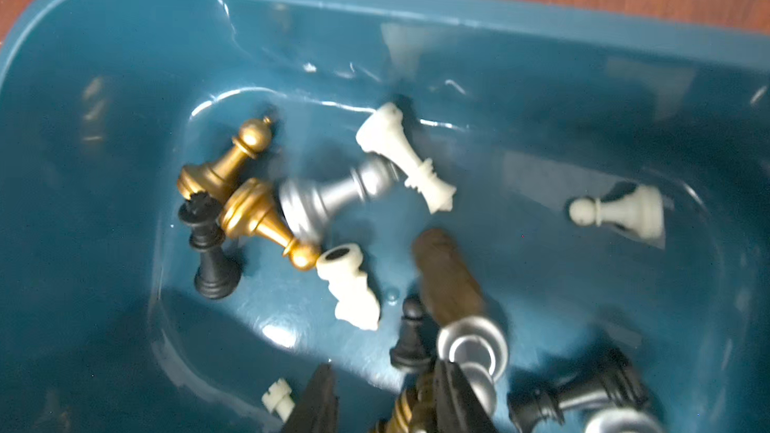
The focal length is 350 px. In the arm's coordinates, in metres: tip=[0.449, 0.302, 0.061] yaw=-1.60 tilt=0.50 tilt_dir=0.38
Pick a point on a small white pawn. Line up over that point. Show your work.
Small white pawn: pixel (635, 211)
Spot straight below the gripper: (415, 331)
Error right in the picture ~ 0.072 m
Error up in the picture ~ 0.043 m
Picture right, in the arm's axes = (cos(yaw), sin(yaw)) = (cos(-1.60), sin(-1.60)) = (-0.029, -1.000)
Picture up, in the arm's axes = (-sin(yaw), cos(yaw)) = (1.000, -0.029)
Move = error right * picture right + error up * picture up = 0.072 * (-0.029, -1.000) + 0.043 * (1.000, -0.029) = (0.041, -0.073) m
Target = tip + move = (0.449, 0.302) + (0.041, -0.073) = (0.490, 0.229) m
Length of the move = sqrt(0.041**2 + (-0.073)**2) = 0.084 m
Already lined up (within 0.02 m)? 0.084 >= 0.02, so no
